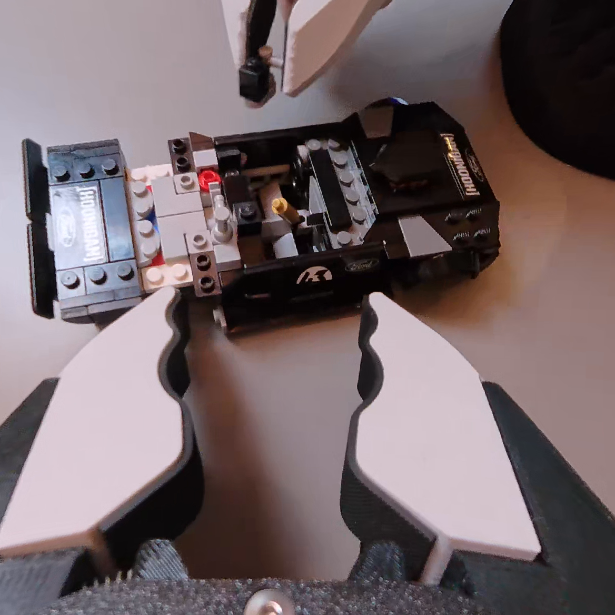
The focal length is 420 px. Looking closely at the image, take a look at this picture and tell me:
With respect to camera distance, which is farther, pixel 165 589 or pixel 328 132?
pixel 328 132

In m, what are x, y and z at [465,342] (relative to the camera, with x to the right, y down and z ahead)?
(0.061, 0.015, 0.169)

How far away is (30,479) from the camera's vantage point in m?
0.064

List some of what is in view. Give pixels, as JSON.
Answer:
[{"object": "car", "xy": [264, 214]}]

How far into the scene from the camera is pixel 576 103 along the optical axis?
0.203 m

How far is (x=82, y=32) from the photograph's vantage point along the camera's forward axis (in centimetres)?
20.0

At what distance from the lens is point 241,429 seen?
14.3cm

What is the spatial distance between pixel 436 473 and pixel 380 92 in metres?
0.193

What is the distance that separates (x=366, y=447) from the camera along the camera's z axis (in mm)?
75

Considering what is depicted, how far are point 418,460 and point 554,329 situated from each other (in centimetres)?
13.1

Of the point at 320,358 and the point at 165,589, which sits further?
the point at 320,358

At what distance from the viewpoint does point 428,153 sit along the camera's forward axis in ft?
0.536

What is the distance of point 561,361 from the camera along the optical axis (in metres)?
0.172

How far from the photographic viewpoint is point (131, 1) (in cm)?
21.2

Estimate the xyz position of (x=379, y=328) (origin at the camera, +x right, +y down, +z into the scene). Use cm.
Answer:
(1.8, 0.6, 10.8)

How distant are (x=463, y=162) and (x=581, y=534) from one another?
13.5cm

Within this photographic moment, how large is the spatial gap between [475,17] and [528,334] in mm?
180
